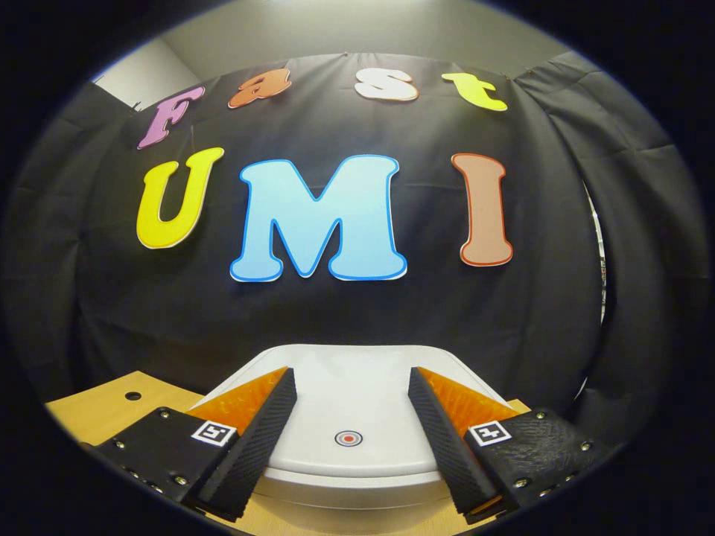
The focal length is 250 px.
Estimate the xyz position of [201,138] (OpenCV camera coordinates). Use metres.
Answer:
(-0.448, -0.431, 0.471)

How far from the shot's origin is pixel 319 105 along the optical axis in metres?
0.48

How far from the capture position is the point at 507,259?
0.47m

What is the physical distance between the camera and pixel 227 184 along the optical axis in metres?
0.46

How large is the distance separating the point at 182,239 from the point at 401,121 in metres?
0.62

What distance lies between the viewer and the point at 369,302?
447mm

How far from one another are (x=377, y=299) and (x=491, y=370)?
365mm

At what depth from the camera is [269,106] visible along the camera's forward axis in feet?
1.59

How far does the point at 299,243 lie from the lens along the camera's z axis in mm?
432

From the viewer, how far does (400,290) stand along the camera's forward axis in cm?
45.1

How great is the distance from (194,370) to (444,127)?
0.94 meters

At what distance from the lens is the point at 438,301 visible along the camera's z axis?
460mm

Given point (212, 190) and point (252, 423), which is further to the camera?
point (212, 190)

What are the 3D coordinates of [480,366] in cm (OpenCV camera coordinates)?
(29.6, 26.4, 46.2)

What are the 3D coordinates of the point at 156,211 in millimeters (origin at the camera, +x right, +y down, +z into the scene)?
(-536, -180, 443)

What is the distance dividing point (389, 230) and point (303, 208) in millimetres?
171

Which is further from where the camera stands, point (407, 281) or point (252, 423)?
point (407, 281)

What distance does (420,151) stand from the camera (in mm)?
458

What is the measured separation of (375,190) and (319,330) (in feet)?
1.08

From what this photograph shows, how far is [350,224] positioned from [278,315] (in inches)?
9.61

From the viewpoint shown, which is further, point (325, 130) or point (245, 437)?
point (325, 130)
